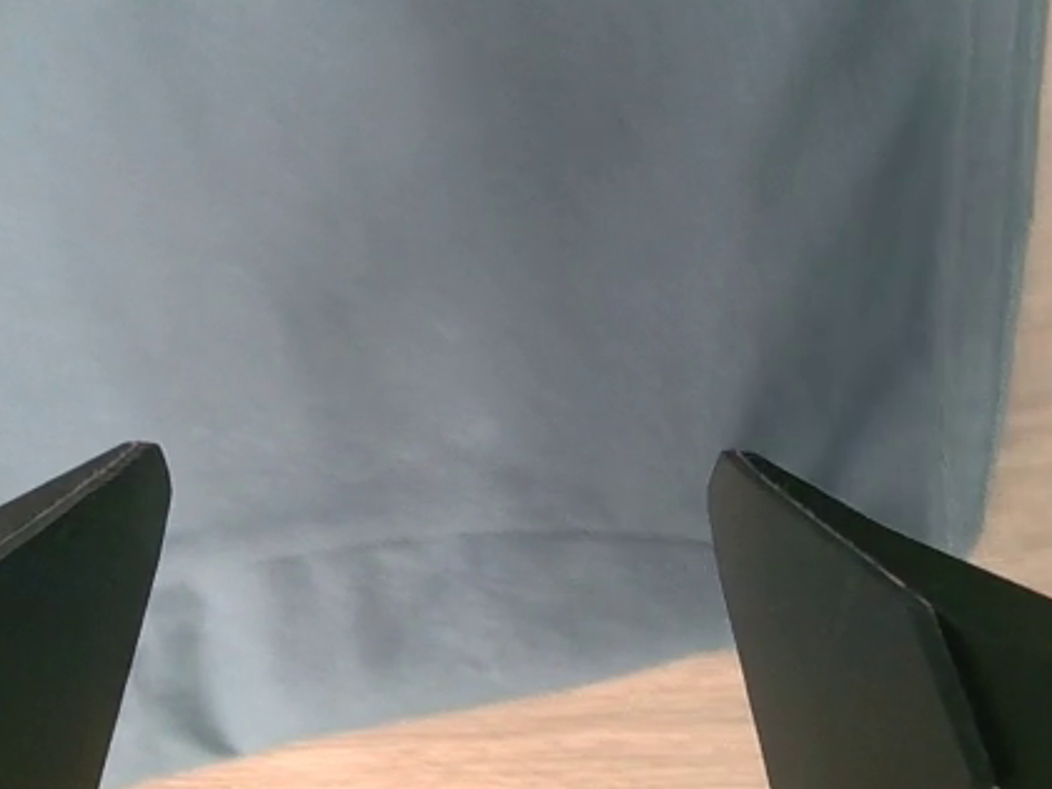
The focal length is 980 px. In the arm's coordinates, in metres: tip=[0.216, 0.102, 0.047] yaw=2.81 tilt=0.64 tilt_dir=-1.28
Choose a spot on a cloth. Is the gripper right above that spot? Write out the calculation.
Cloth: pixel (449, 146)
Where the gripper would land: (514, 389)
Offset right in the picture ≈ -0.013 m
Offset up in the picture ≈ 0.043 m
Picture right, in the arm's axes = (cos(yaw), sin(yaw)) = (cos(2.81), sin(2.81)) = (-0.946, 0.326)
Picture up, in the arm's axes = (-sin(yaw), cos(yaw)) = (-0.326, -0.946)
Move = offset right × picture right + offset up × picture up = -0.013 × (-0.946, 0.326) + 0.043 × (-0.326, -0.946) = (-0.002, -0.045) m
Target = tip + move = (0.216, 0.102) + (-0.002, -0.045) = (0.214, 0.057) m
Length of the move = √((-0.002)² + (-0.045)²) = 0.045 m
Lined up (within 0.02 m)? 0.045 ≥ 0.02, so no
